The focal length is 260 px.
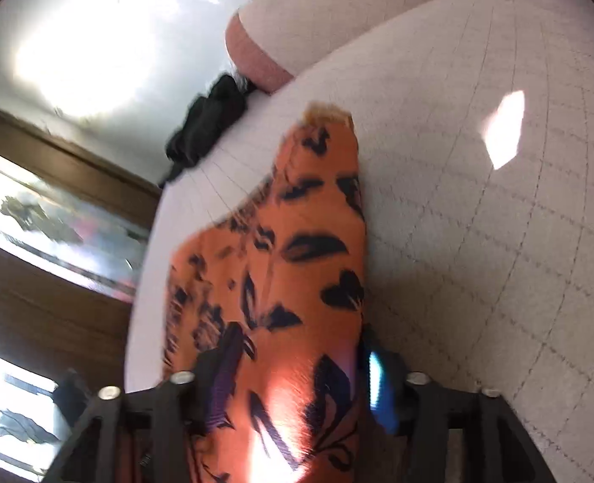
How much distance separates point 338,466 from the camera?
0.253ft

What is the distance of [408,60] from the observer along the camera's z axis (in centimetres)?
25.3

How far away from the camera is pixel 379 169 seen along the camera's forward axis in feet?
0.709

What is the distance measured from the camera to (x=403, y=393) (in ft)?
0.229

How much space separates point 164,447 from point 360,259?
116 millimetres

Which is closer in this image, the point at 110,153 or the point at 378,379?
the point at 378,379

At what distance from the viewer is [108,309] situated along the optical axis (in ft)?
2.872

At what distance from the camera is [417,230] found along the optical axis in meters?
0.166

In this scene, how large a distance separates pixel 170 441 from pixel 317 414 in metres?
0.057

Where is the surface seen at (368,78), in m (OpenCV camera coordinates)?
(0.095, -0.220, 0.295)

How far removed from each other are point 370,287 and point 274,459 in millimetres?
127

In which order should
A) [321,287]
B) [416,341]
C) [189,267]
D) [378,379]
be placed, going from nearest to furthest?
[378,379], [321,287], [416,341], [189,267]

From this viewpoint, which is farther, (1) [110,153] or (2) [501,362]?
(1) [110,153]

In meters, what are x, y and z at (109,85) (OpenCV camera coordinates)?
(-0.780, -0.673, 0.745)

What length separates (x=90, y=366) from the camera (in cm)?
73.1

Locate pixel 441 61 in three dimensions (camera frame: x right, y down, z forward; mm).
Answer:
(162, -207, 212)

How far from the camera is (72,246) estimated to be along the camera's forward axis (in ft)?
2.745

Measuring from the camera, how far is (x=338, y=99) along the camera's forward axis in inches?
12.68

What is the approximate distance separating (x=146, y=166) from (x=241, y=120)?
0.882 metres

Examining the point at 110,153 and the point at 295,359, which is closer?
the point at 295,359

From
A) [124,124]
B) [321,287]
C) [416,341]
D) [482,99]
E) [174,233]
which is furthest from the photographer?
[124,124]

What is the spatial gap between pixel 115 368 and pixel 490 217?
1.237 m

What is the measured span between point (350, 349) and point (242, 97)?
619 mm
